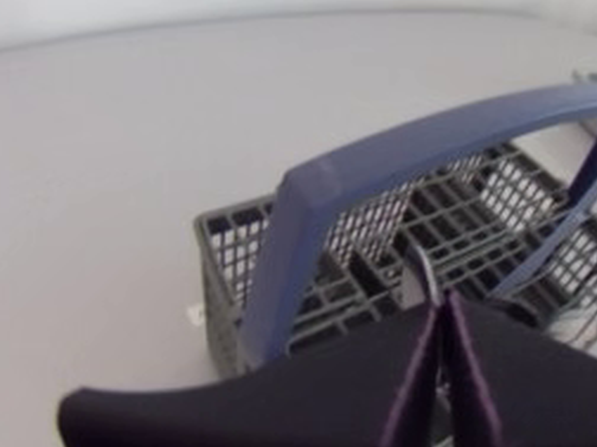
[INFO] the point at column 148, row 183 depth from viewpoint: 42.6 centimeters
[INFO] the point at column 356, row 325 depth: 22.5 centimeters
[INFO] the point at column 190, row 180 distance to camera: 43.5 centimeters
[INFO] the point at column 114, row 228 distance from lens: 39.1 centimeters
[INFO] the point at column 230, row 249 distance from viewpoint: 24.6 centimeters
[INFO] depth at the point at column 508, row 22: 77.3 centimeters
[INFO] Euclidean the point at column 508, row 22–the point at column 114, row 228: 68.9 centimeters
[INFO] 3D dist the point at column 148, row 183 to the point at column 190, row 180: 3.6 centimeters
